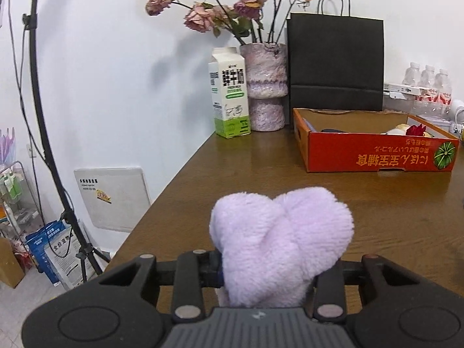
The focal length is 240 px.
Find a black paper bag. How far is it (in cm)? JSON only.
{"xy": [336, 55], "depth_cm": 54.1}
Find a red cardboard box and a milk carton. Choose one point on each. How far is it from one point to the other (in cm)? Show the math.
Red cardboard box: pixel (357, 149), depth ≈ 38.1 cm
Milk carton: pixel (227, 70), depth ≈ 53.8 cm
Offset across the image ≈ 32.1 cm
Depth offset = 53.8 - 38.1 = 15.7 cm
Straight-line distance = sqrt(offset across the image^2 + depth offset^2) = sqrt(32.1^2 + 15.7^2) = 35.7 cm
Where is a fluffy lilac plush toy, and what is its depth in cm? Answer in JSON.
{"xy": [274, 245], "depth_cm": 8.1}
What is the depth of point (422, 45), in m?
0.571
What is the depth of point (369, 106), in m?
0.584
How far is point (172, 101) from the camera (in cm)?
74.2
